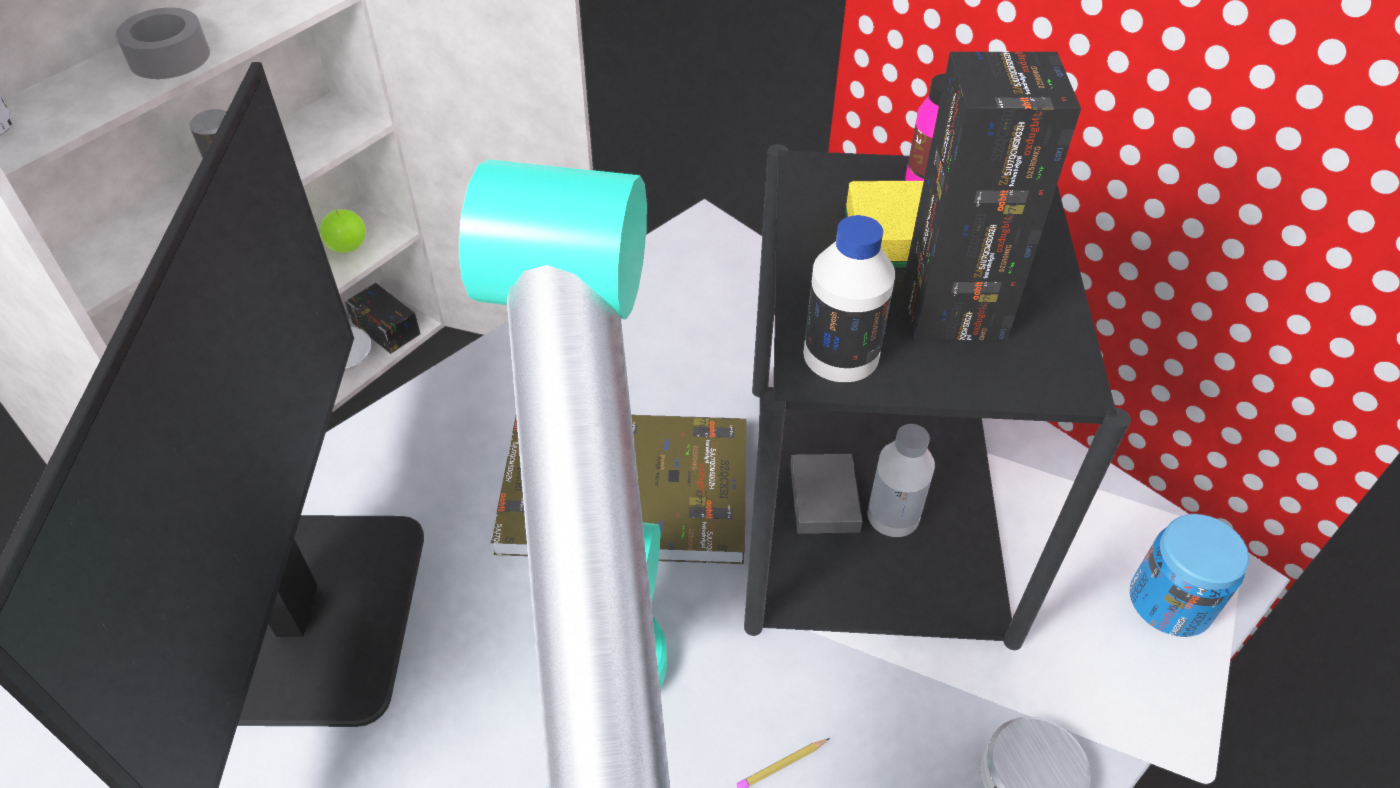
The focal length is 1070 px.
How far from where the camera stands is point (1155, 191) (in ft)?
4.092

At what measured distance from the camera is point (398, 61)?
1.790m

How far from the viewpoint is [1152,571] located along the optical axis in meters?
0.981

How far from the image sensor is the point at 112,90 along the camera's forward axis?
1521mm

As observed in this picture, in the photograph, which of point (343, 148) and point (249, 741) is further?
point (343, 148)

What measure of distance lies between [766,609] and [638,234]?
51.6cm

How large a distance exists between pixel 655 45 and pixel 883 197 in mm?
2308

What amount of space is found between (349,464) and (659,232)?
0.494 meters

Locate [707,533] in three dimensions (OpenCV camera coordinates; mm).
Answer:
(7, 137, 1055)

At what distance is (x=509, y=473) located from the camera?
110.2 cm

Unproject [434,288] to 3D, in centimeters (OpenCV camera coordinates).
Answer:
(-54.2, -21.5, 219.2)

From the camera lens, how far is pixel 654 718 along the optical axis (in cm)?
53.0

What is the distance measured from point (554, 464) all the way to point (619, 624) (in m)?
0.086

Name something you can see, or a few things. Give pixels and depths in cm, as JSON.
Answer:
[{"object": "box", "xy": [825, 494], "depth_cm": 107.9}, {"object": "jar", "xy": [1189, 575], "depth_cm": 94.2}]

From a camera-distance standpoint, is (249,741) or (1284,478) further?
(1284,478)

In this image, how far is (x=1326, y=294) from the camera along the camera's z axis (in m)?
1.162

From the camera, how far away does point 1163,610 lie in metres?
0.986

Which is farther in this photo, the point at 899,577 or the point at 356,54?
the point at 356,54
